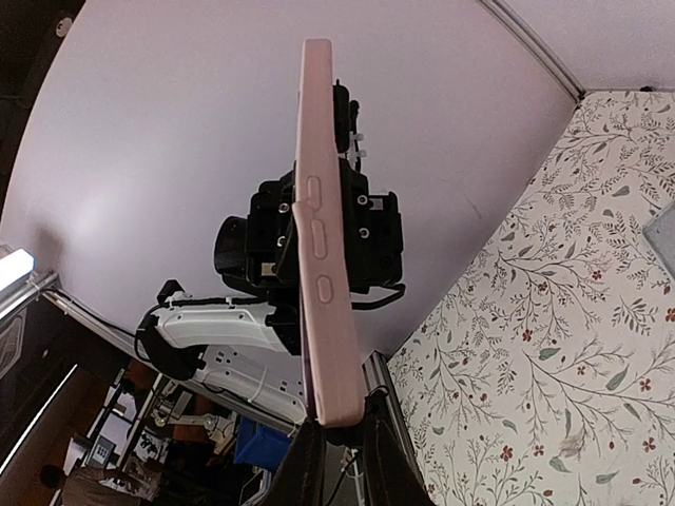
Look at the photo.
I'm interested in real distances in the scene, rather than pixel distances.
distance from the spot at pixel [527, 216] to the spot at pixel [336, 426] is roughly 597 millimeters
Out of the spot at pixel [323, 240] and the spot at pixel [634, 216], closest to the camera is the spot at pixel [323, 240].
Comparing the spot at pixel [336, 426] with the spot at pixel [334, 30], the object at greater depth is the spot at pixel [334, 30].
